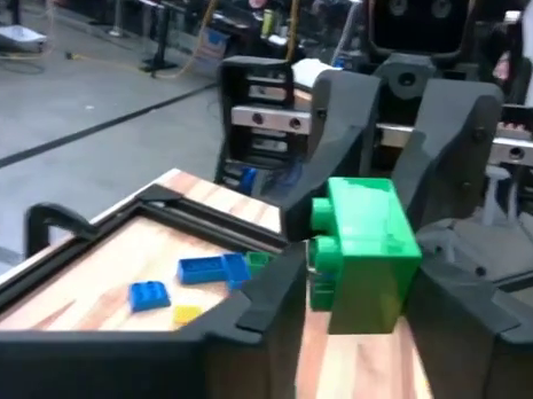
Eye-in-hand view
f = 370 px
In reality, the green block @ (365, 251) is 2.8 cm wide.
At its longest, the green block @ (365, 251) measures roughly 4.4 cm.
